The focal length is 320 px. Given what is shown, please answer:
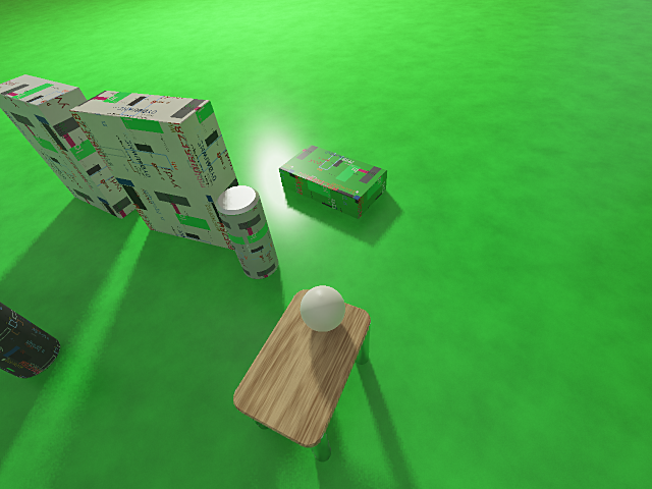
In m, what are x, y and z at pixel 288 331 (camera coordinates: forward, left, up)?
(0.318, 0.036, -0.085)

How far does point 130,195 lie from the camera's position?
50.2 centimetres

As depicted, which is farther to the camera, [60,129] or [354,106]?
[354,106]

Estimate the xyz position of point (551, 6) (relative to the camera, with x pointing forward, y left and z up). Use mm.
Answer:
(1248, -867, 914)

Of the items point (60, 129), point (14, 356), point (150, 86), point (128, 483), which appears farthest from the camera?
point (150, 86)

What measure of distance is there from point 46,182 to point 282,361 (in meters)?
0.719

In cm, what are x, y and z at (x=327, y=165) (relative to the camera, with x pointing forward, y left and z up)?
(58.0, -0.3, 14.1)

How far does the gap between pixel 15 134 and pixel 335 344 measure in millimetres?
1065

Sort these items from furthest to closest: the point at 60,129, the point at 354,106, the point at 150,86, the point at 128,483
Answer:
1. the point at 150,86
2. the point at 354,106
3. the point at 60,129
4. the point at 128,483

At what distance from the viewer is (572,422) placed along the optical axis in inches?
12.72

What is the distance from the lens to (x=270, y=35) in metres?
1.281

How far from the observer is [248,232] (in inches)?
15.71

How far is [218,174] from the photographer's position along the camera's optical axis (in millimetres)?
440

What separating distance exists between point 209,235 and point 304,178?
183mm

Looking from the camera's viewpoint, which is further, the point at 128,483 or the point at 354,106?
the point at 354,106

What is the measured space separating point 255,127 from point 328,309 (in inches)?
24.53

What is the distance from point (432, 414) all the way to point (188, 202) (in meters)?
0.406

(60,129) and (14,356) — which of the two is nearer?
(14,356)

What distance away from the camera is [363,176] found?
1.803ft

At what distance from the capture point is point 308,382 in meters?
0.284

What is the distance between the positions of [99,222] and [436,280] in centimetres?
58.7

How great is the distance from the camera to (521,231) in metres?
0.496

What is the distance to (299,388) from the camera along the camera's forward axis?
281mm
